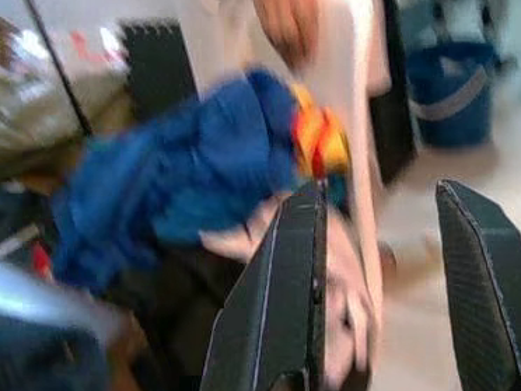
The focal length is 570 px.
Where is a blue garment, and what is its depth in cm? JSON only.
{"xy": [188, 174], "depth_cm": 50.3}
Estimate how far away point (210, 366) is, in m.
0.071
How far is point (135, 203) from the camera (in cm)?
50.3
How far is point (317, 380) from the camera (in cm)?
7.4
